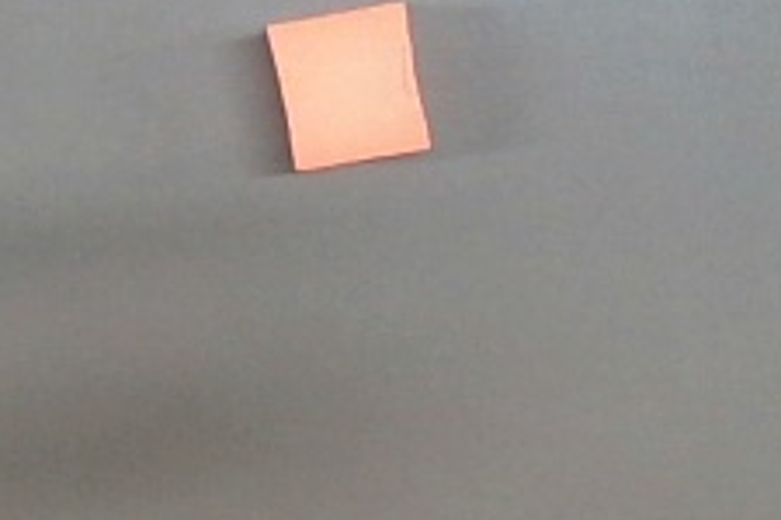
The width of the orange block near (345, 64) is 5.8 cm.
The z-distance from the camera to the orange block near (345, 64) is 57.8 cm.
